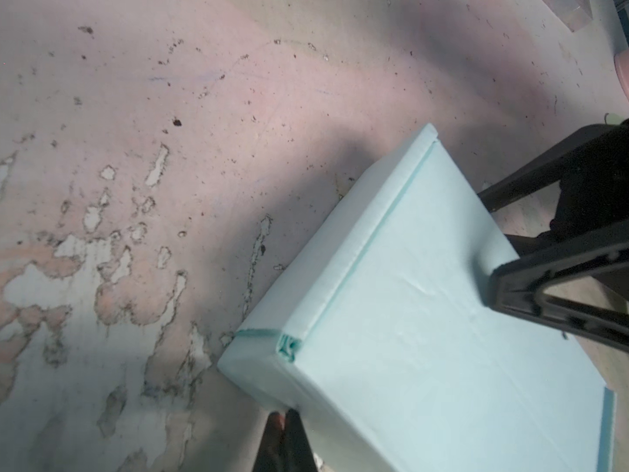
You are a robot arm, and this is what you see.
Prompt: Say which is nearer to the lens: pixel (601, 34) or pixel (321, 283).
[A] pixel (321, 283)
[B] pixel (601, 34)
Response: A

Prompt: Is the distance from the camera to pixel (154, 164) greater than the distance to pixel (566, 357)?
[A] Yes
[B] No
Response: B

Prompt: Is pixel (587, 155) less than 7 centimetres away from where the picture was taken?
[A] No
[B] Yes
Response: A

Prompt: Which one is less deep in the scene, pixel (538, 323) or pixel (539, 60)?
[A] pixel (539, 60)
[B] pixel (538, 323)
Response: B

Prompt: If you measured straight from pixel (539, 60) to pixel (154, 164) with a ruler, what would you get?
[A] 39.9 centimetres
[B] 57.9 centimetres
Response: A

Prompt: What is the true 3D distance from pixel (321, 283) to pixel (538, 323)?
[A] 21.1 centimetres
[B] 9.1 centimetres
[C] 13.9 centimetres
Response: B

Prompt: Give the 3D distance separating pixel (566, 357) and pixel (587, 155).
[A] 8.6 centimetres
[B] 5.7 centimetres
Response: A

